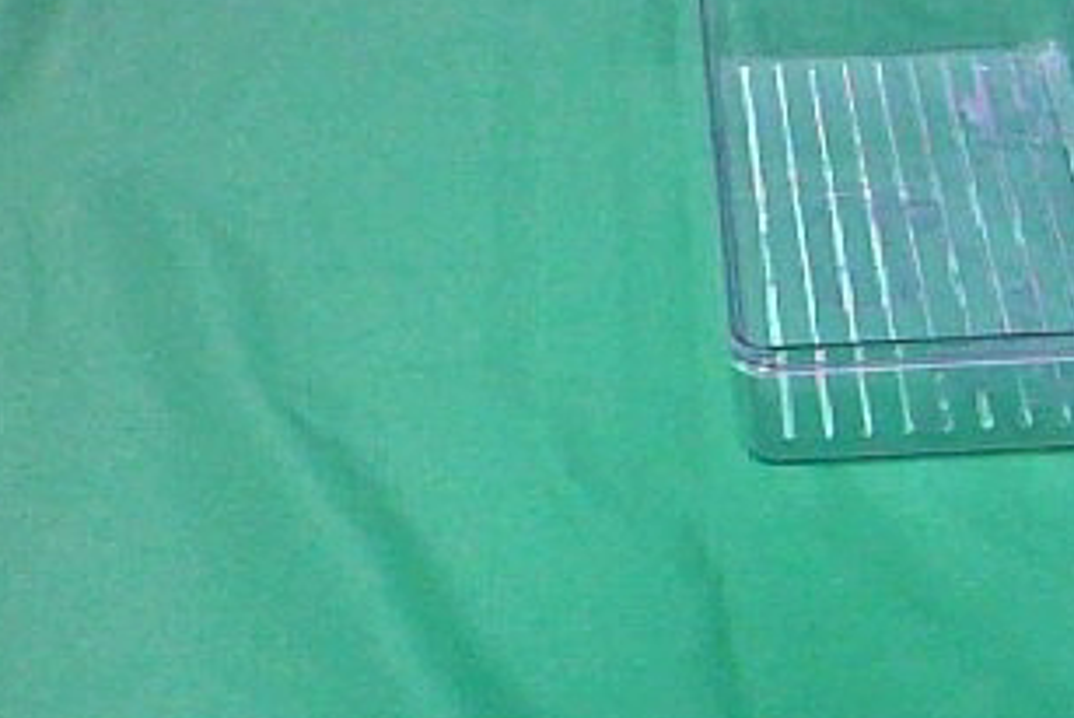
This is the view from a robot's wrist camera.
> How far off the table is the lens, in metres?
0.360
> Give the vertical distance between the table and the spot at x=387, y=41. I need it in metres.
0.000
